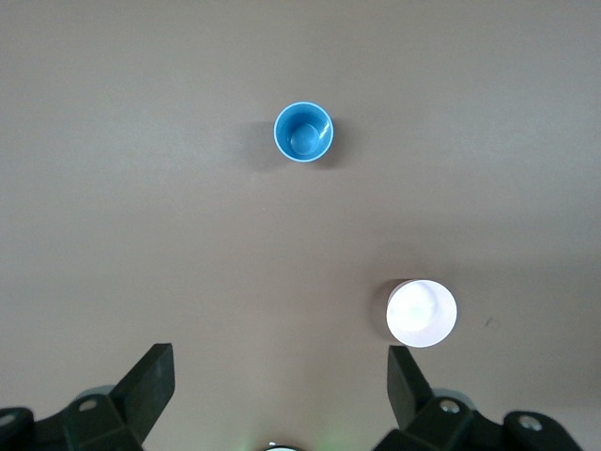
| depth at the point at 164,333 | 662 mm |
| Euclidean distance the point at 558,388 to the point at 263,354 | 555 mm |
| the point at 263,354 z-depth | 667 mm |
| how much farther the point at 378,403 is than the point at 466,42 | 90 mm |
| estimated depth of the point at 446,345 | 664 mm |
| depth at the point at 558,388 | 675 mm |
